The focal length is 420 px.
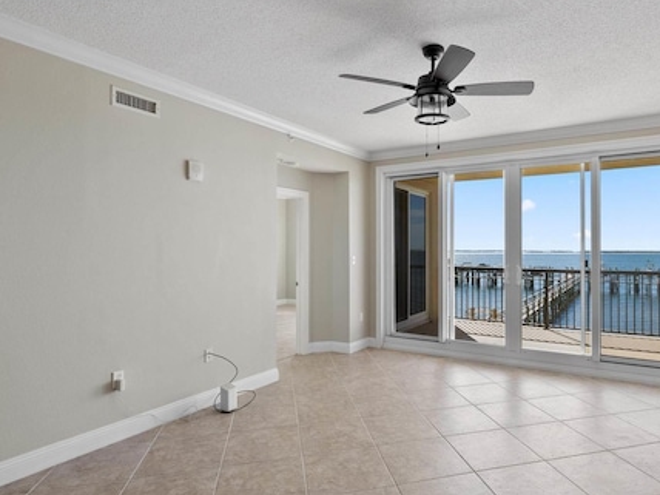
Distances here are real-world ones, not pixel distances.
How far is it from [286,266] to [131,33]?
7.70 metres

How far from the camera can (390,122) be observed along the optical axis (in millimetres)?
4259

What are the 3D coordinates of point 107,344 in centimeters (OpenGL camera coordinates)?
(-149, -66, -318)

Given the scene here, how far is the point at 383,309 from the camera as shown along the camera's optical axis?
5726 mm

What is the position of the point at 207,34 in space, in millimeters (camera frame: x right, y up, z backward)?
(-732, 1315, -2710)

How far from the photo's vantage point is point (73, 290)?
3016mm

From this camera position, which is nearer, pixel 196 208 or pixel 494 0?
pixel 494 0

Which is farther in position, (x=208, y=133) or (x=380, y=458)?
(x=208, y=133)

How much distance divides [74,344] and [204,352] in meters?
1.02

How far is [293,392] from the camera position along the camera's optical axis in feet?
13.4

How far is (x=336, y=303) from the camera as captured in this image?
554 centimetres

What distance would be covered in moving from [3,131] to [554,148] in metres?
4.64

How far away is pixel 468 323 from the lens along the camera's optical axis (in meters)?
5.68

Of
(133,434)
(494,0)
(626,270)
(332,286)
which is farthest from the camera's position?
(332,286)

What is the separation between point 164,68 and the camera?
10.8ft

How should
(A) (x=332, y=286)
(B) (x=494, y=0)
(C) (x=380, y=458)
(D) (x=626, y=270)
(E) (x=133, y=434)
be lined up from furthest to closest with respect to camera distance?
(A) (x=332, y=286) > (D) (x=626, y=270) > (E) (x=133, y=434) > (C) (x=380, y=458) > (B) (x=494, y=0)

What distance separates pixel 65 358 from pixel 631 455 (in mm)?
3689

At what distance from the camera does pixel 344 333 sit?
551 centimetres

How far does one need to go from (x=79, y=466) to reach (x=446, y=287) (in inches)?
154

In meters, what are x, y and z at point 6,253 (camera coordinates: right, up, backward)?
(-1.83, -0.03, -2.75)

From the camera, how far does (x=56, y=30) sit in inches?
110

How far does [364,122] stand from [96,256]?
8.68ft
